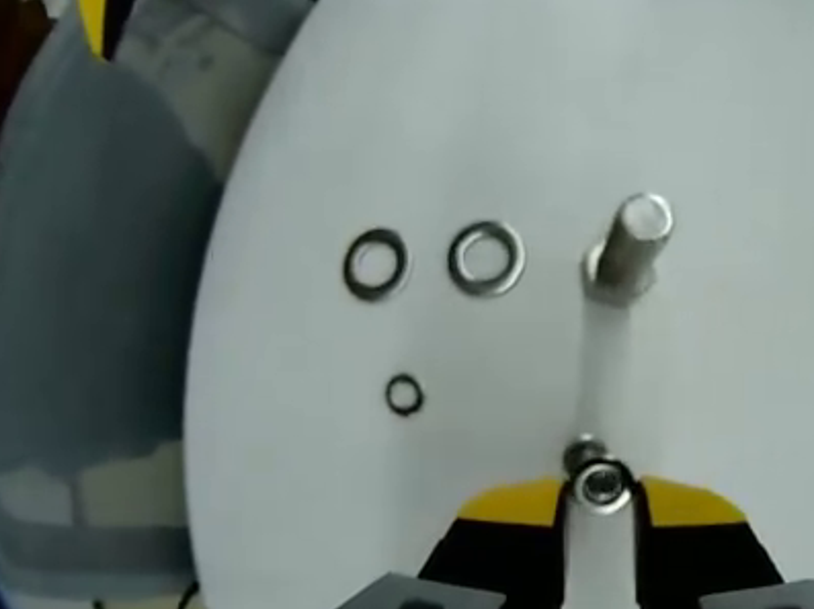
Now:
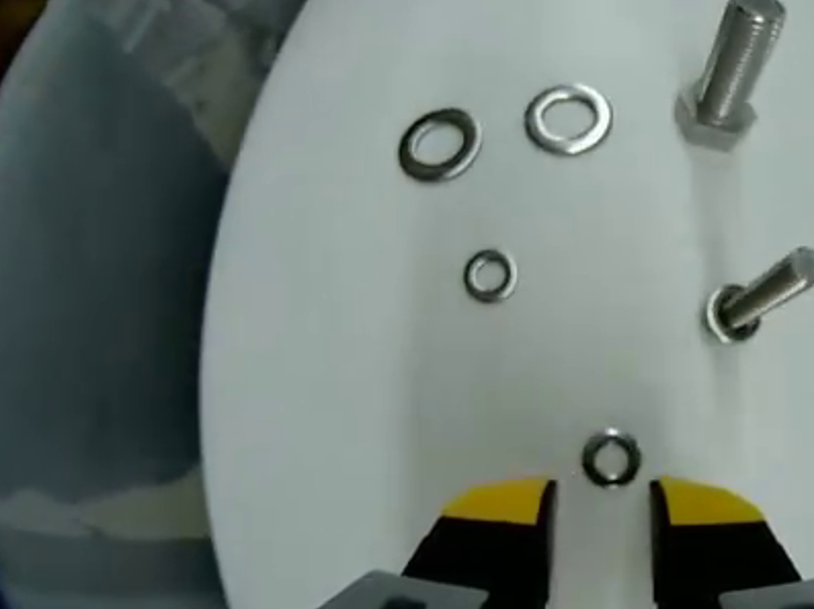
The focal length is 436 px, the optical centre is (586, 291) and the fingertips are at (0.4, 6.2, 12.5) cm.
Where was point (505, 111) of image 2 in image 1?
[433, 242]
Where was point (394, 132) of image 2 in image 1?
[342, 242]
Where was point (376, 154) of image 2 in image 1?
[327, 259]
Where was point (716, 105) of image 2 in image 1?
[612, 278]
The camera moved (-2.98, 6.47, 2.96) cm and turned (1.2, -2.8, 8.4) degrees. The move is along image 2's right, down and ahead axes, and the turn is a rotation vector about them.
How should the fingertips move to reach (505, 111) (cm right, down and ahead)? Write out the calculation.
In image 1: (433, 242)
Lens distortion: small
Without the rotation = (433, 242) rotated by (-1.2, 2.8, -8.4) degrees = (452, 273)
Disparity in y = 273 − 111 = 162 px
Pixels from centre = 273 − 291 = -18 px
Depth = (focal length × move down − pixels from centre × move ahead) / disparity = (436 × 6.47 − (-18) × 2.96) / 162 = (2820.92 − (-53.28)) / 162 = 2874.2 / 162 = 17.7 cm
Right of the camera ≈ -3.5 cm
Down from the camera ≈ -7.9 cm
Offset = (right, down, depth) − fingertips = (-3.5, -7.9, 17.7) − (0.4, 6.2, 12.5) = (-3.9, -14.1, 5.2) cm
Would closing now pinch that exact spot? no
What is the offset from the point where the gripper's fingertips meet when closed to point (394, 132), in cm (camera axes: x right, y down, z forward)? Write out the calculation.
In image 1: (342, 242)
Lens distortion: too large to triangulate
Depth ≈ 16.7 cm
Right of the camera ≈ -8.3 cm
Down from the camera ≈ -6.9 cm
Offset = (right, down, depth) − fingertips = (-8.3, -6.9, 16.7) − (0.4, 6.2, 12.5) = (-8.7, -13.1, 4.2) cm
Would closing now pinch that exact spot? no
